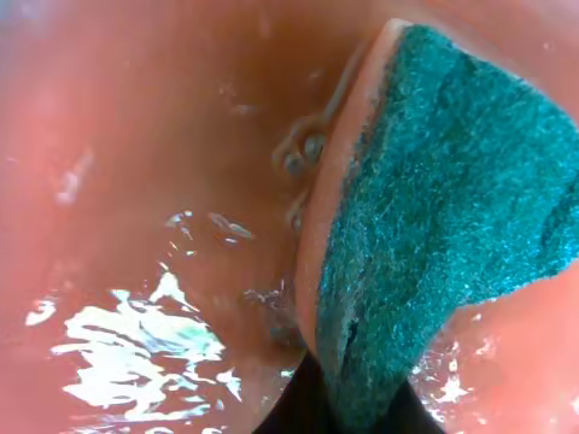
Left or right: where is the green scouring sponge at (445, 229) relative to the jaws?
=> Right, I think.
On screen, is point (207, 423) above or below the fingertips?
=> Point (207, 423) appears below the fingertips in the 2D image.
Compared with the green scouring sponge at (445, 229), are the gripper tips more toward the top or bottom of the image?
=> The gripper tips are closer to the bottom edge than the green scouring sponge at (445, 229).
